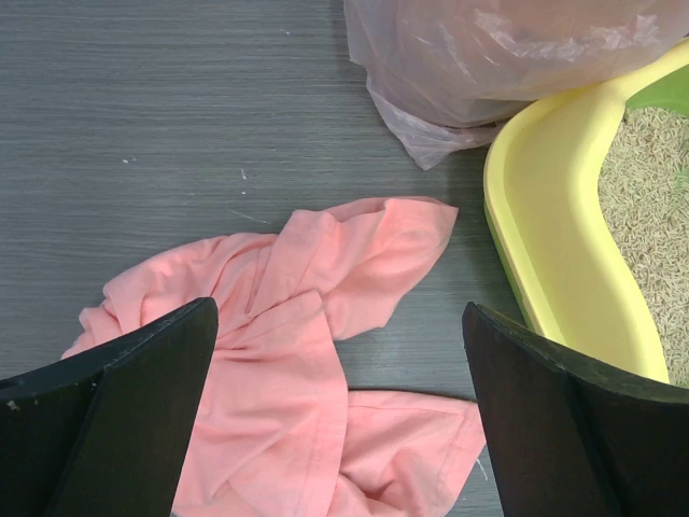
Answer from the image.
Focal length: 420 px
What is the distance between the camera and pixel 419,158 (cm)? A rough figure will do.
approx. 38 cm
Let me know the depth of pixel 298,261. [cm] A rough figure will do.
approx. 33 cm
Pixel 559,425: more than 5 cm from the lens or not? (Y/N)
Y
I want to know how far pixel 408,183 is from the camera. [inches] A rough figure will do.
approx. 15 in
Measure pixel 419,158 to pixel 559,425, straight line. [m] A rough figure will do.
approx. 0.32 m
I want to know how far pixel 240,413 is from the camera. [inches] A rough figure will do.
approx. 13 in
